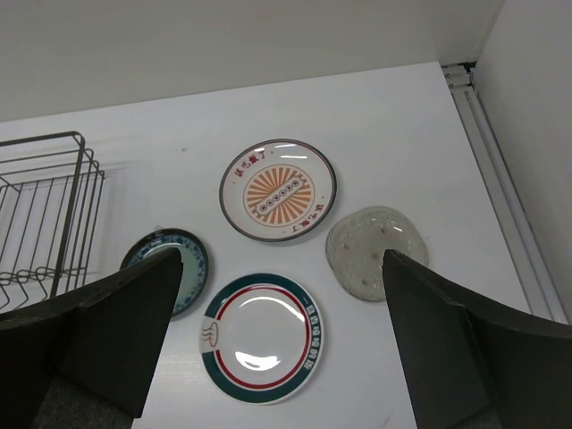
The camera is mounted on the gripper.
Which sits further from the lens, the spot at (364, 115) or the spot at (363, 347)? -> the spot at (364, 115)
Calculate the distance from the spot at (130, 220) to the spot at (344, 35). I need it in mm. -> 514 mm
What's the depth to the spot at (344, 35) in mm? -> 644 mm
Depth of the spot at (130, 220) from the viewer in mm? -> 623 mm
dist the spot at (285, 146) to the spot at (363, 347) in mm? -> 363 mm
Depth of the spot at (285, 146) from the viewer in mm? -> 642 mm
